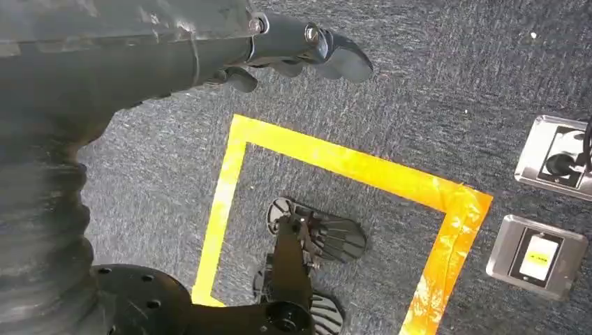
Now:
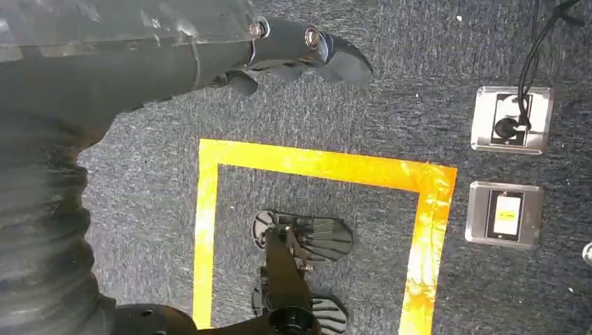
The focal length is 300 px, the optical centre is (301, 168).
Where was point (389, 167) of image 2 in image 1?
[420, 180]
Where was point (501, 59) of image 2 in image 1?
[572, 89]
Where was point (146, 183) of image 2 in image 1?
[176, 147]
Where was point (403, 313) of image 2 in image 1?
[402, 330]
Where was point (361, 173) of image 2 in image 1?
[388, 180]
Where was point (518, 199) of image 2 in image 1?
[555, 244]
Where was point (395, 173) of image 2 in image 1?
[424, 188]
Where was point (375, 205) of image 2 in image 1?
[396, 216]
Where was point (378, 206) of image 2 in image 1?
[399, 217]
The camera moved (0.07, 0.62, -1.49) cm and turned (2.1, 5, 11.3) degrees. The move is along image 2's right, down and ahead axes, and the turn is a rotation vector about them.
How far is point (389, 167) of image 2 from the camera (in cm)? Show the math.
In image 1: (420, 180)
Lens distortion: small
With the camera's turn undone = (420, 180) rotated by (-2.1, -5, -11.3) degrees = (392, 170)
Shift in x = 392 - 389 = 3 px, too small to triangulate
Estimated depth ≈ 58.3 cm
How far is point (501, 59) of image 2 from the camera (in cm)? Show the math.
In image 1: (572, 89)
Lens distortion: small
With the camera's turn undone = (572, 89) rotated by (-2.1, -5, -11.3) degrees = (508, 61)
Shift in x = 508 - 501 = 7 px, too small to triangulate
Estimated depth ≈ 50.0 cm
